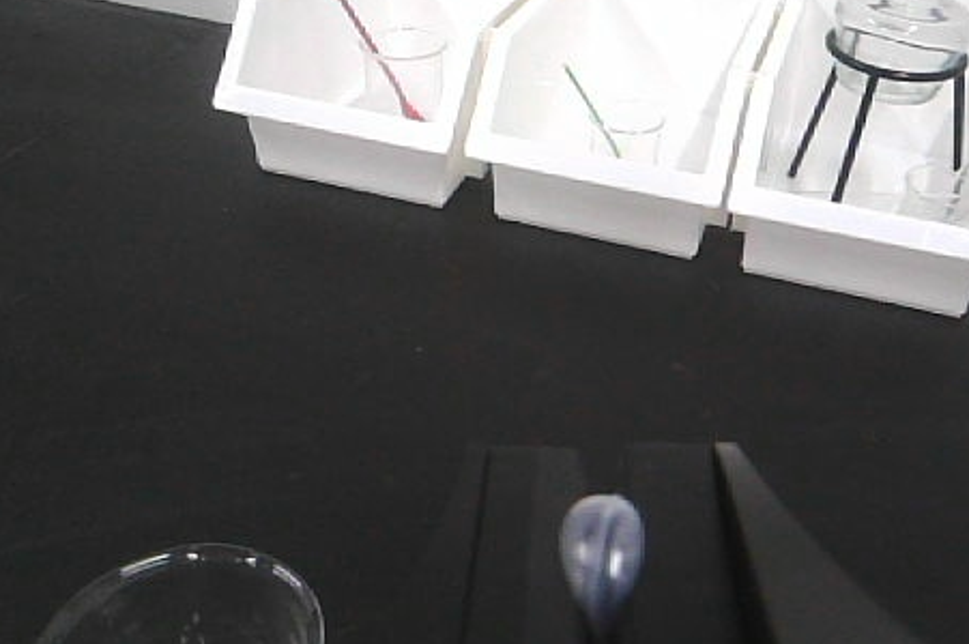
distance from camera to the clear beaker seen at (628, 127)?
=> Estimated at 66.3 centimetres.
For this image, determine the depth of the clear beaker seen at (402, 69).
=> About 70.1 centimetres.
